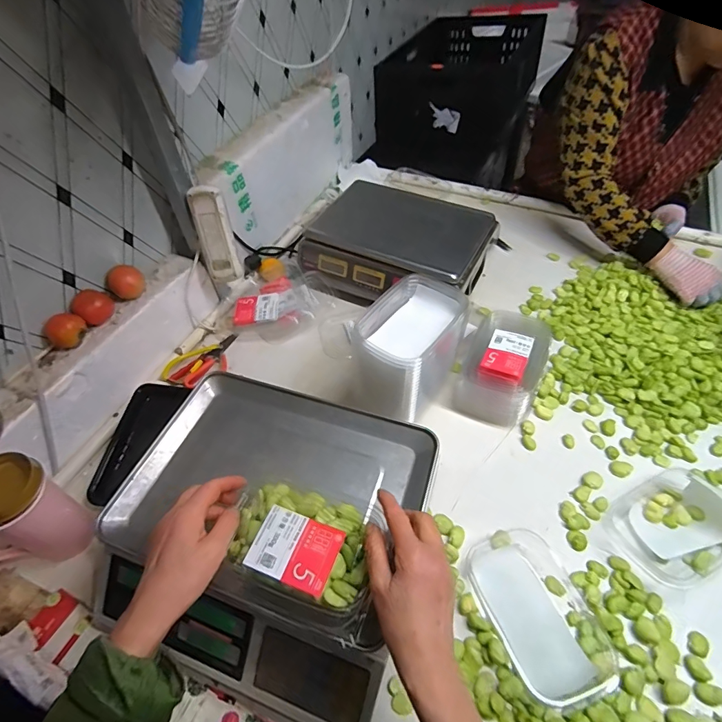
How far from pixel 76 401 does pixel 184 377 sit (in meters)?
0.150

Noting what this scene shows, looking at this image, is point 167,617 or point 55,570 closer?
point 167,617

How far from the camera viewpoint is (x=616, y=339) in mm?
728

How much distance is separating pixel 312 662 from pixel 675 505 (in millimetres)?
493

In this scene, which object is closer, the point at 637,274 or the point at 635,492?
the point at 635,492

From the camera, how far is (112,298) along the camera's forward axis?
2.064ft

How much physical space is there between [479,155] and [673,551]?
1132 mm

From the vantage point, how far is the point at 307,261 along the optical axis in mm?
822

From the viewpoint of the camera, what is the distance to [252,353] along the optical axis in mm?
752

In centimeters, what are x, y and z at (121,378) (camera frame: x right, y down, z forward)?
(-37.5, 2.7, 64.6)

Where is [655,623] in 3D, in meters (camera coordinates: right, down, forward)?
(0.333, 0.297, 0.473)

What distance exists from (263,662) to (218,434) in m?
0.250

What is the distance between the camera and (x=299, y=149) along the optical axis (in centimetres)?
90.2

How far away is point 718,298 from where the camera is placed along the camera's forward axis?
0.746 m

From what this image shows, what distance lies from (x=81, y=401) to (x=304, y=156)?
0.673m

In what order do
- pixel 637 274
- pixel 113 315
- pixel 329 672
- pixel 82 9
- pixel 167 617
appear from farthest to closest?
pixel 637 274 → pixel 113 315 → pixel 82 9 → pixel 329 672 → pixel 167 617

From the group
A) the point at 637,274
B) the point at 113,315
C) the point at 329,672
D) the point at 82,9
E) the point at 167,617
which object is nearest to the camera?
the point at 167,617

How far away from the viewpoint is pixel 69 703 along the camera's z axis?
0.294 meters

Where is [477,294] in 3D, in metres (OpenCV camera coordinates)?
(0.232, -0.132, 0.831)

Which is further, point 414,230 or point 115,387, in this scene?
point 414,230

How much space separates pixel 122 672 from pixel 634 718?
48.2cm

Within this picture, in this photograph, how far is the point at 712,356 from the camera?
689mm

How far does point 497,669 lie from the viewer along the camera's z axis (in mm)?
452
